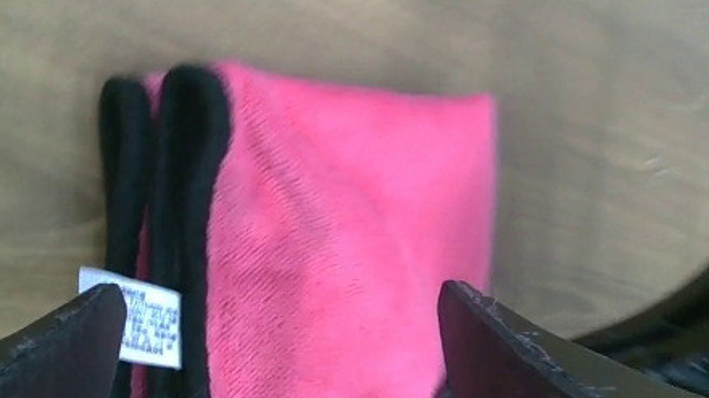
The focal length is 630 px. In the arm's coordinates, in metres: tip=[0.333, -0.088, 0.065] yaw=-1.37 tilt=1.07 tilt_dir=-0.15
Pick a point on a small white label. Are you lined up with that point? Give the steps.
Small white label: at (153, 306)
Where the gripper would land, going straight down: (200, 295)
Gap right in the picture ≈ -0.015 m
Gap up in the picture ≈ -0.003 m
Picture right, in the arm's axes = (cos(yaw), sin(yaw)) = (cos(-1.37), sin(-1.37)) = (0.199, -0.980)
Picture up, in the arm's axes = (-sin(yaw), cos(yaw)) = (0.980, 0.199)
Move = gap right * picture right + gap up * picture up = -0.015 * (0.199, -0.980) + (-0.003) * (0.980, 0.199) = (-0.006, 0.014) m
Goal = tip + move = (0.333, -0.088) + (-0.006, 0.014) = (0.327, -0.074) m
Distance to move = sqrt((-0.006)^2 + 0.014^2) = 0.015 m
Lined up (within 0.02 m)? 0.015 < 0.02, so yes
